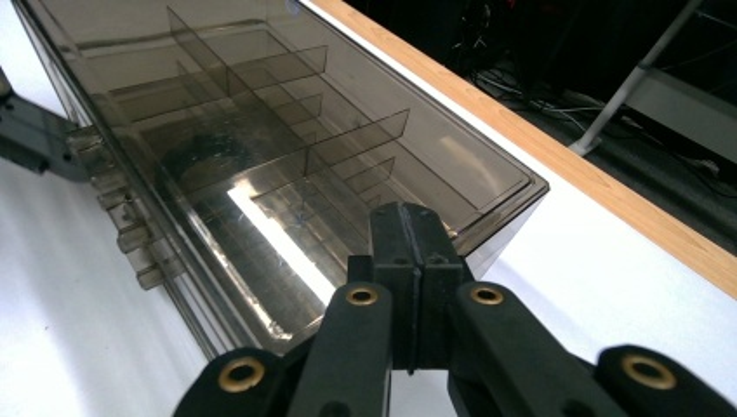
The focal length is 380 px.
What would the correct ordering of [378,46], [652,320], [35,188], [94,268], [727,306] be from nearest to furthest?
[94,268] < [35,188] < [652,320] < [727,306] < [378,46]

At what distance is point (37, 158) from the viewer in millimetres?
170

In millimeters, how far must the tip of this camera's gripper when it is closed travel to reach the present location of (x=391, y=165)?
106

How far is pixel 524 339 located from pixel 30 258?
24.7 centimetres

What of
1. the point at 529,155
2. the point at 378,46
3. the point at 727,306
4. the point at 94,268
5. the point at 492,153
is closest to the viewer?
the point at 492,153

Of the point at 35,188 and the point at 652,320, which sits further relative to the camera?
the point at 652,320

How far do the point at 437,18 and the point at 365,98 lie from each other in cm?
147.4

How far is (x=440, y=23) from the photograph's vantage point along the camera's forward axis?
149.9cm

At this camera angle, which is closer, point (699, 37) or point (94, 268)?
point (94, 268)

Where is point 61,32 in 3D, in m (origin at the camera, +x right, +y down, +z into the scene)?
(-0.131, -0.075, 0.161)

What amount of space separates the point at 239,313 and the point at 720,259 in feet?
1.367

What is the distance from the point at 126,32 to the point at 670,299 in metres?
0.390

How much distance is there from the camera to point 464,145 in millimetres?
178

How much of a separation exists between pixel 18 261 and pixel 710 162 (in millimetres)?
2275

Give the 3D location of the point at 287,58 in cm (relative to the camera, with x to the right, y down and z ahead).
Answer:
(-4.6, -8.7, 21.8)

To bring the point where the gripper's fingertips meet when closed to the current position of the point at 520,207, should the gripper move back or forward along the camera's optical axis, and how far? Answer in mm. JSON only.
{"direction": "forward", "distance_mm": 29}

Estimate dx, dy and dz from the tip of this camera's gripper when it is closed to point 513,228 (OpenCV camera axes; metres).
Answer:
(0.051, 0.002, 0.042)

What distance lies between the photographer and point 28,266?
196mm

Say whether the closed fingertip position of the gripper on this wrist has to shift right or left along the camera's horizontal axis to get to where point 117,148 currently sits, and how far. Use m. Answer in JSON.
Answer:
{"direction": "left", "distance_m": 0.092}

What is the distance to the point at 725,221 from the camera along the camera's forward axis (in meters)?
1.468

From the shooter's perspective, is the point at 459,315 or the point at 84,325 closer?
the point at 459,315

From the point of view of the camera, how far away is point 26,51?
311 mm

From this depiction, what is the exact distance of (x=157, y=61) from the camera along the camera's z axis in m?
0.229

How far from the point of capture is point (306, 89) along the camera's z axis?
0.235 meters

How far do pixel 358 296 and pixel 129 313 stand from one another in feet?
0.561

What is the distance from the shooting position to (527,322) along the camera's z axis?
2.45 inches

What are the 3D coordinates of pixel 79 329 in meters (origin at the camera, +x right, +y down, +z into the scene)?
(-0.139, 0.058, 0.181)
